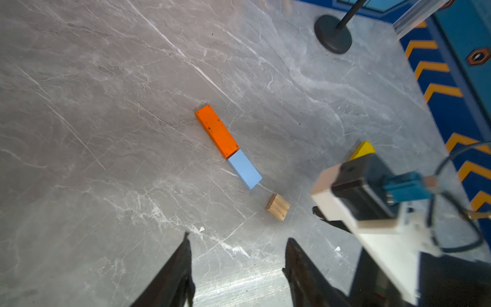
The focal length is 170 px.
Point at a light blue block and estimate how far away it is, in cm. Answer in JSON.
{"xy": [244, 168], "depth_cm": 28.5}
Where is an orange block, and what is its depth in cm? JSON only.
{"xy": [216, 131], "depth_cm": 29.0}
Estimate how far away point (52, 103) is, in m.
0.245
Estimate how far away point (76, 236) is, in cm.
21.4
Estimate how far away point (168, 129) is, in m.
0.282
